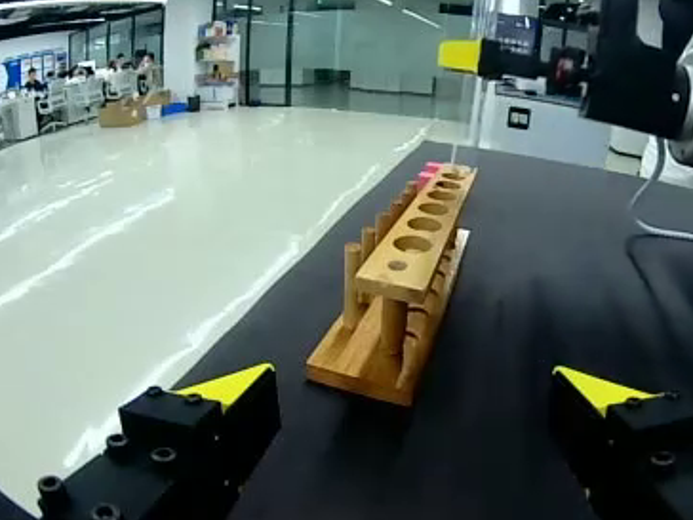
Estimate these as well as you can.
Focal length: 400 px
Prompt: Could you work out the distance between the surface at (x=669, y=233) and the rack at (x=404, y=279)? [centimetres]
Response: 49.2cm

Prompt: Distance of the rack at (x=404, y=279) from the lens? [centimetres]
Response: 20.9cm

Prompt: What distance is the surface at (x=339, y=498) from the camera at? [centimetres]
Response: 17.8cm

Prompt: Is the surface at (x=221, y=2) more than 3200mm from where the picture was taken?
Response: yes

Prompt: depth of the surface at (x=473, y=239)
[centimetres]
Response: 44.7cm

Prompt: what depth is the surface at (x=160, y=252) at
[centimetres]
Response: 221.6cm

